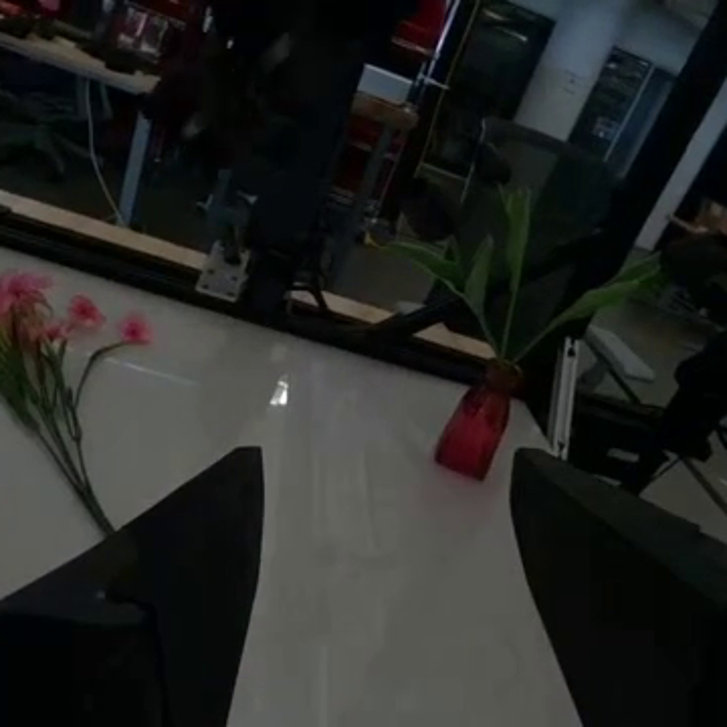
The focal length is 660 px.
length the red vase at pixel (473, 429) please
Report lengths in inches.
It's 4.6 inches long.
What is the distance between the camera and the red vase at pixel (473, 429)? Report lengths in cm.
It's 62.0 centimetres away.
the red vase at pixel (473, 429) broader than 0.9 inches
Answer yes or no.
yes
